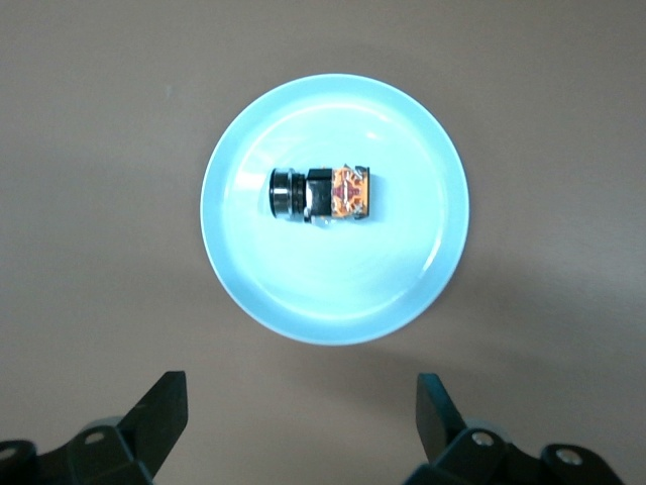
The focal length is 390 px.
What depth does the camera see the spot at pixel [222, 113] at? 0.293 m
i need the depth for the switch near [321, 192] 0.258 m
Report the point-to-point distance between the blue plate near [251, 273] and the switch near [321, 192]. 0.081 m
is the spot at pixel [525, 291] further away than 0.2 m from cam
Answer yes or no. Yes
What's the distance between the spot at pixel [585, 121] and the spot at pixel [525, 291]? 0.123 m
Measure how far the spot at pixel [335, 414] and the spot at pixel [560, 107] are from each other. 0.271 m
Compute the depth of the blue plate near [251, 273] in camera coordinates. 0.288 m
